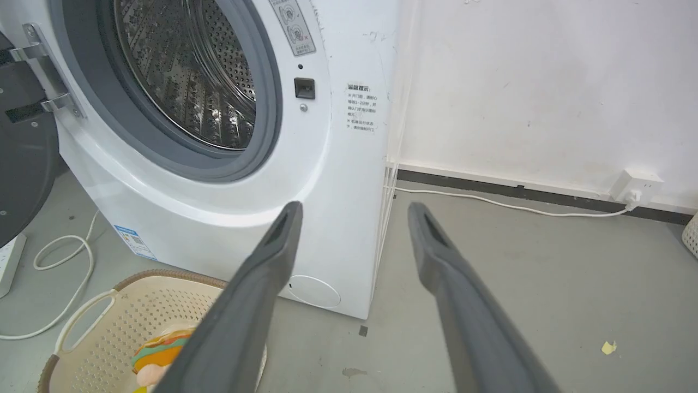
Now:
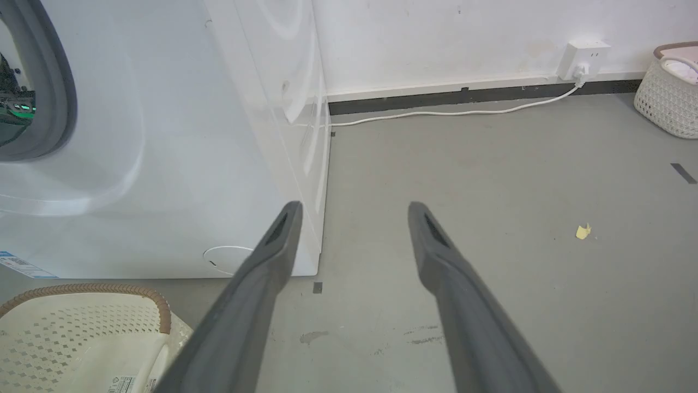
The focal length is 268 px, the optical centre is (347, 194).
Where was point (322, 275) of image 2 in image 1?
[369, 321]
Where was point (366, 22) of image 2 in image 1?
[447, 117]
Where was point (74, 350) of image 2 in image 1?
[159, 324]
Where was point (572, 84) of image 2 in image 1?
[623, 205]
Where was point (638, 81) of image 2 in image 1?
[689, 216]
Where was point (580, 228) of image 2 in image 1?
[606, 343]
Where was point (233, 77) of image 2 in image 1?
[382, 183]
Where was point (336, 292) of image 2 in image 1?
[377, 339]
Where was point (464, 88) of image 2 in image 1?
[520, 186]
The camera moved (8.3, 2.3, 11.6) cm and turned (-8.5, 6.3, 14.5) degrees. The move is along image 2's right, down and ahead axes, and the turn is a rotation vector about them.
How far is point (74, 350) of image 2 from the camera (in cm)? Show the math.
Match in image 1: (159, 324)
Lens distortion: too large to triangulate
Estimated depth ≈ 42.4 cm
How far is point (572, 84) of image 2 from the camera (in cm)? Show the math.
Match in image 1: (623, 205)
Lens distortion: too large to triangulate
Estimated depth ≈ 71.6 cm
